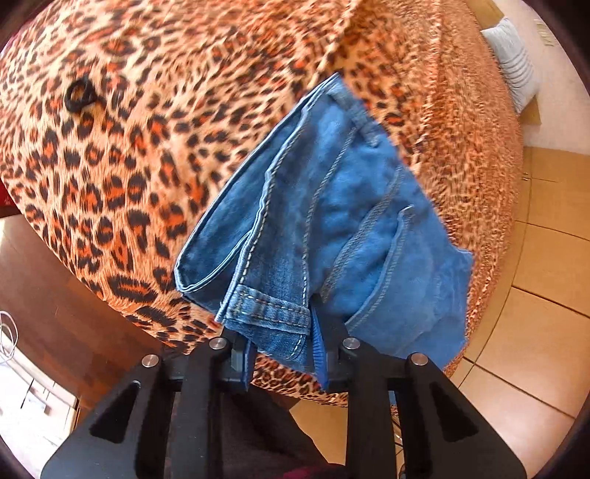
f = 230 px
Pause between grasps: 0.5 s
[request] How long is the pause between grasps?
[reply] 0.5 s
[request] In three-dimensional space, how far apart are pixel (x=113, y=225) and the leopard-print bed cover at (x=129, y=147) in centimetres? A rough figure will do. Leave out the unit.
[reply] 6
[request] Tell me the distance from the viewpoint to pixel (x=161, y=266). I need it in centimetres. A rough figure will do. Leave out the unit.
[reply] 15
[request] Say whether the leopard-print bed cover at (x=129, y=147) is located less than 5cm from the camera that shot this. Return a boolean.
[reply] False
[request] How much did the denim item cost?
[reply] The photo can't tell me that.
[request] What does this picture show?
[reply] A black two-fingered gripper is holding a folded piece of blue denim over an animal-print cloth, with a tiled floor off to one side.
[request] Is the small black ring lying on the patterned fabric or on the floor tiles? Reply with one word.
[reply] Fabric
